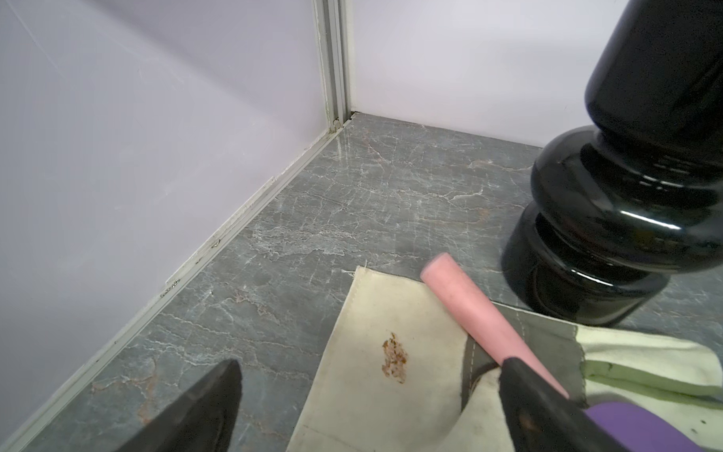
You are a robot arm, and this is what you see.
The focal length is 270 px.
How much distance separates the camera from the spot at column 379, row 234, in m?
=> approx. 0.271 meters
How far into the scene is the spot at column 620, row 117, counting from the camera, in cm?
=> approx. 12.4 centimeters
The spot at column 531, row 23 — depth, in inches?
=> approx. 13.0 inches
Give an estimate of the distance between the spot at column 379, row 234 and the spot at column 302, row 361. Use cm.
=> approx. 13.0 centimeters
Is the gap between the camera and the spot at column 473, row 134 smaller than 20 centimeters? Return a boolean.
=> false
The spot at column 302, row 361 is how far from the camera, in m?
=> approx. 0.191 meters
